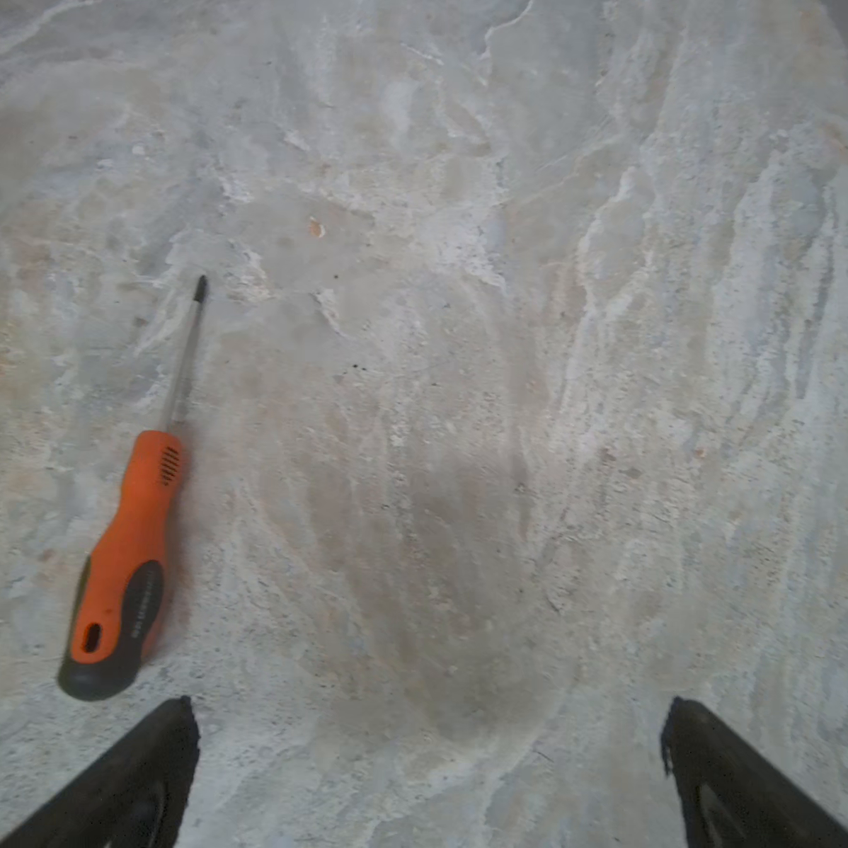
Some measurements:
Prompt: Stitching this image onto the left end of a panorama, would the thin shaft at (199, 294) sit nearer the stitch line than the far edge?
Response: No.

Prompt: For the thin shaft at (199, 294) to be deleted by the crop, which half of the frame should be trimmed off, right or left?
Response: Left.

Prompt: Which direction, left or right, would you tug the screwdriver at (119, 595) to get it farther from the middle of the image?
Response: Left.

